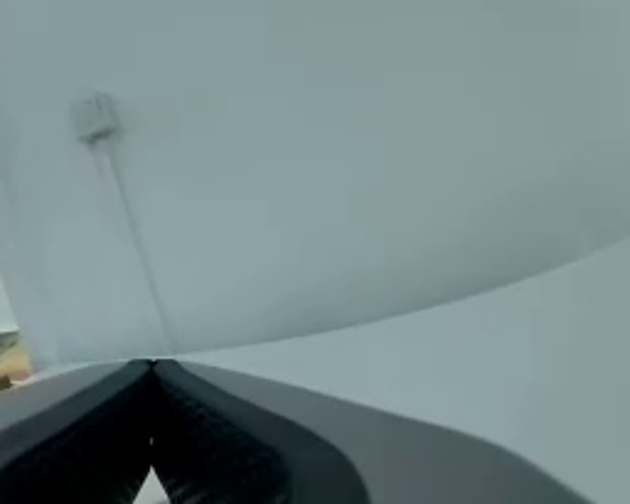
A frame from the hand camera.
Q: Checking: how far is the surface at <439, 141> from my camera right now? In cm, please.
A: 67.4
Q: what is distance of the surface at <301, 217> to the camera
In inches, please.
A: 27.1
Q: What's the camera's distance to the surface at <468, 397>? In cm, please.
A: 40.7
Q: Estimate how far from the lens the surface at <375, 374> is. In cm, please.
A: 48.7
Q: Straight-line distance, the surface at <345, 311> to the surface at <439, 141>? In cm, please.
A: 34.1
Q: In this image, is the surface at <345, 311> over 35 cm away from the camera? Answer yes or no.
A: yes
